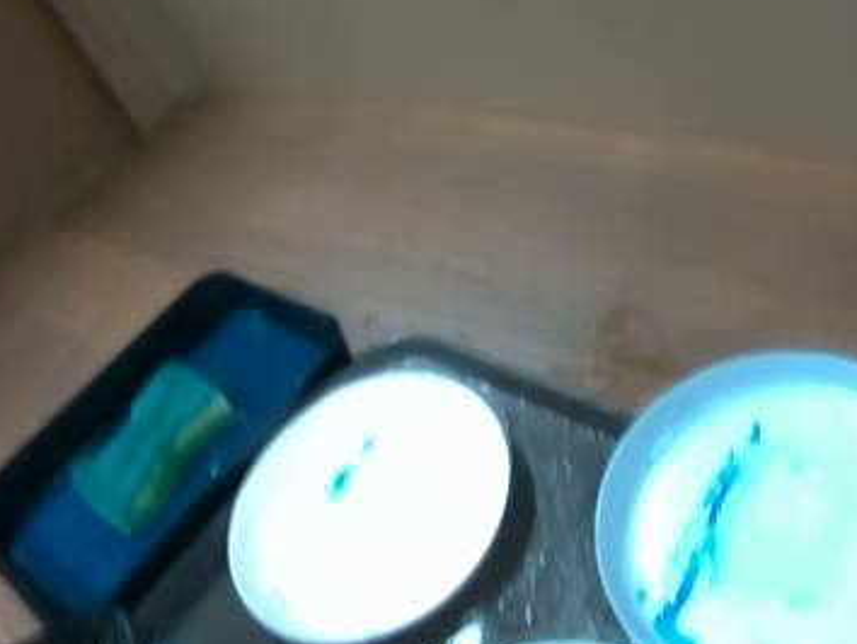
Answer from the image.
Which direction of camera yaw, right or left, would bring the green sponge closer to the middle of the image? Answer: left
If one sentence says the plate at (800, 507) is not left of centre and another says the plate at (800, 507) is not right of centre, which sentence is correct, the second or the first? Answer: the first
